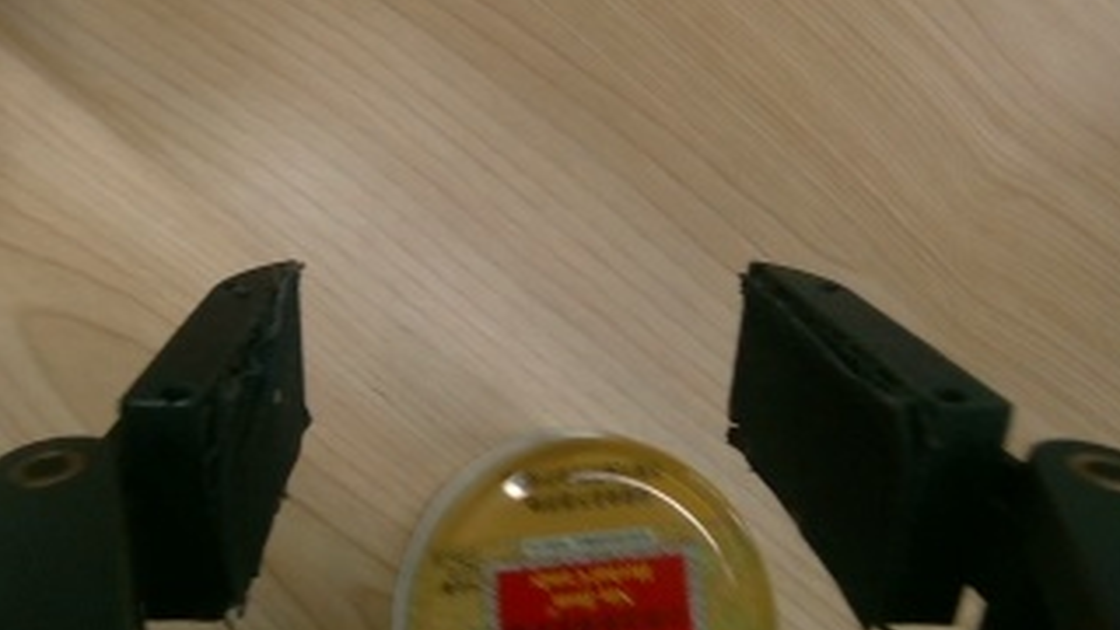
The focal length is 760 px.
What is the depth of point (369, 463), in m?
0.159
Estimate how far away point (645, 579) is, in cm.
13.5
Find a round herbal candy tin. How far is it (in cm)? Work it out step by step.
Position in the image: (582, 579)
Opposite edges: (407, 560), (757, 560)
Size in the image = 757 - 407 = 350 px
True size: about 6.4 cm
Distance = focal length * true size / size in the image = 760 * 6.4 / 350 = 13.9 cm
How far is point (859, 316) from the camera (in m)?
0.084
